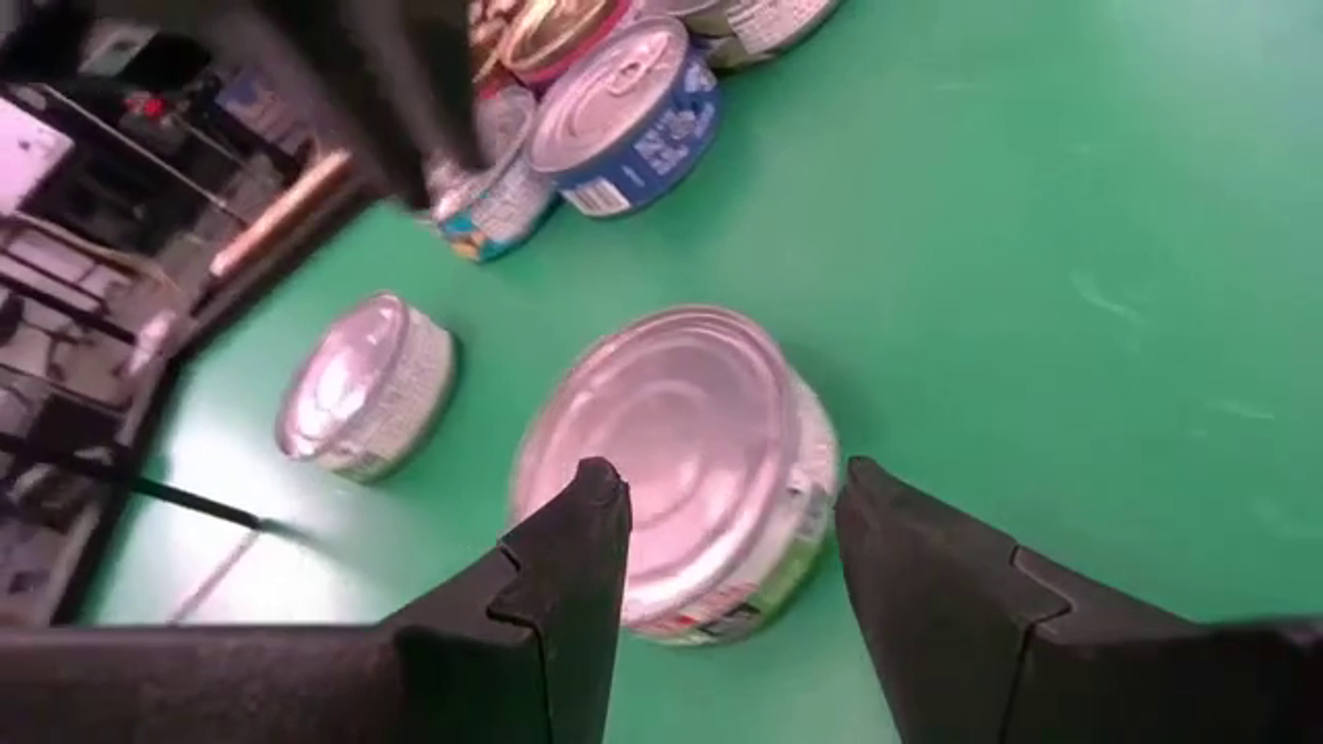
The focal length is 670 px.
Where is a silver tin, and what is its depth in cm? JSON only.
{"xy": [604, 102], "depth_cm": 27.7}
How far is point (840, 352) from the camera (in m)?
0.190
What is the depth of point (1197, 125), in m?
0.161
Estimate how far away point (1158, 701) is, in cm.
4.4
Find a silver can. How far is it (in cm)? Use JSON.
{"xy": [364, 395], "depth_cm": 27.1}
